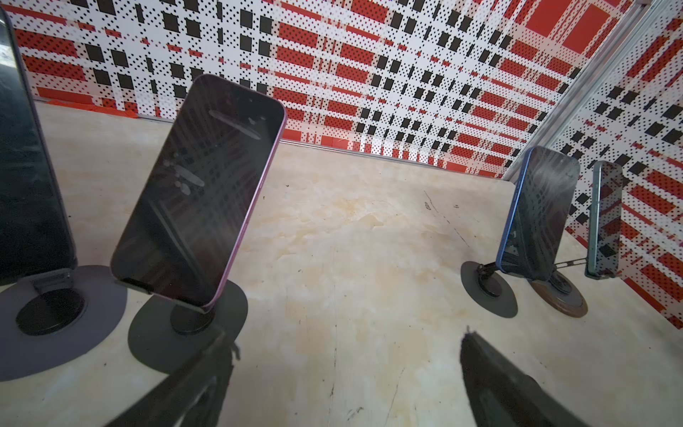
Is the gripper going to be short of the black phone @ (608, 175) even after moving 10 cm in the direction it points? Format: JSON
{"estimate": true}
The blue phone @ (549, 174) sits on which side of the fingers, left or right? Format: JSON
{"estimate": "right"}
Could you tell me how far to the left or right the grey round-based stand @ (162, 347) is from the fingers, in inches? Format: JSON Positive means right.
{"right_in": -5.6}
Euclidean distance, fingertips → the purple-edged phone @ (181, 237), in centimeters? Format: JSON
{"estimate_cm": 13.4}
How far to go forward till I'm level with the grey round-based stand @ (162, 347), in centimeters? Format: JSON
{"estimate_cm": 6.4}
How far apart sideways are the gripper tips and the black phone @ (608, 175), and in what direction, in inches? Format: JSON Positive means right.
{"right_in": 14.4}
